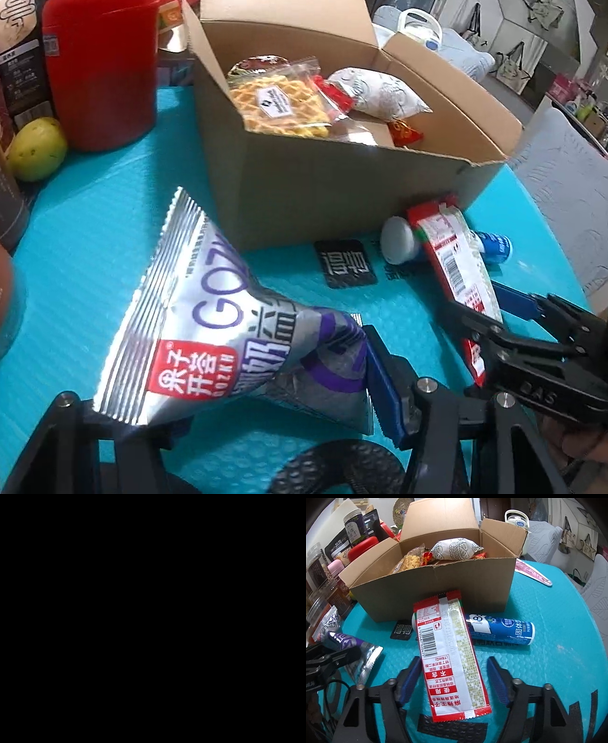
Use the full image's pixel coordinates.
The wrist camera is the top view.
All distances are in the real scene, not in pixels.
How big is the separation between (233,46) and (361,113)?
0.161 m

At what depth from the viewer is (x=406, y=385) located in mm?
77

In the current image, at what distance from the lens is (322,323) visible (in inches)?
3.13

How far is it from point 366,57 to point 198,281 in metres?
0.380

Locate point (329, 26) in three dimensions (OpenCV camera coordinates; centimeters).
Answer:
(3.6, -26.8, 27.3)

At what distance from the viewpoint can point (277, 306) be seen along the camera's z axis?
71mm

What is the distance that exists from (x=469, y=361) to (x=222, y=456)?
0.166m

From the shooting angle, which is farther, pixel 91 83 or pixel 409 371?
pixel 91 83

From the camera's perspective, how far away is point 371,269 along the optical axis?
0.636 feet

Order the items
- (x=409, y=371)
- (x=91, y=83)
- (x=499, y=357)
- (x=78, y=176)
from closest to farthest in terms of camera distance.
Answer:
(x=409, y=371), (x=499, y=357), (x=91, y=83), (x=78, y=176)

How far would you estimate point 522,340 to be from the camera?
117 mm

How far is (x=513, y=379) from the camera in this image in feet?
0.331

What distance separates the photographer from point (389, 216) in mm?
194

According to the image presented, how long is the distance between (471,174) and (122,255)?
240mm

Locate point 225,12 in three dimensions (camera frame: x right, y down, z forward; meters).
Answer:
(-0.077, -0.251, 0.220)

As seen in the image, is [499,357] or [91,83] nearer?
[499,357]

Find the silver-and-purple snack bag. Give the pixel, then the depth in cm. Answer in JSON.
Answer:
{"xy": [215, 334], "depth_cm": 5.9}

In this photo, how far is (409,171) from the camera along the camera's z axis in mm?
152
